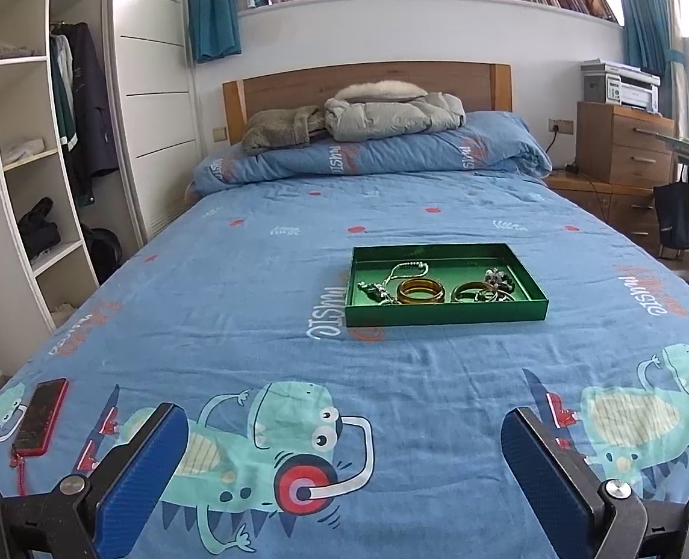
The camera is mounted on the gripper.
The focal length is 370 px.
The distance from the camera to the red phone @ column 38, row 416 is 39.6 centimetres.
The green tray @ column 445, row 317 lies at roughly 50.9 centimetres from the camera.
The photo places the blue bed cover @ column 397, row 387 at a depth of 41.8 centimetres.
